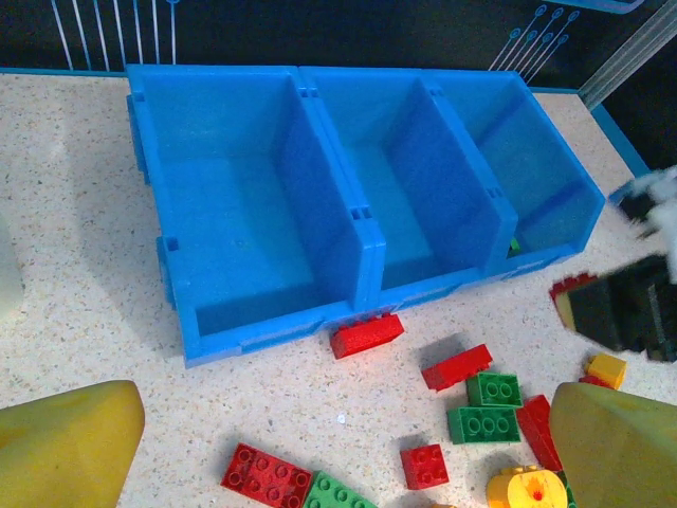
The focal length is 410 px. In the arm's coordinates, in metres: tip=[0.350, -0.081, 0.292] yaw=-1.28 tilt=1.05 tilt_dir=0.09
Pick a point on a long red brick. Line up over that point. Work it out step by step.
Long red brick: at (367, 333)
Spot straight below the gripper: (228, 469)
Error right in the picture ≈ 0.107 m
Error up in the picture ≈ 0.115 m
Picture right, in the arm's axes = (cos(yaw), sin(yaw)) = (cos(-1.28), sin(-1.28)) = (0.287, -0.958)
Picture up, in the arm's axes = (-sin(yaw), cos(yaw)) = (0.958, 0.287)
Move = error right × picture right + error up × picture up = 0.107 × (0.287, -0.958) + 0.115 × (0.958, 0.287) = (0.141, -0.070) m
New position = tip + move = (0.350, -0.081) + (0.141, -0.070) = (0.491, -0.151) m
Distance to move = √(0.141² + (-0.070)²) = 0.157 m
Already lined up (within 0.02 m)? 0.157 ≥ 0.02, so no
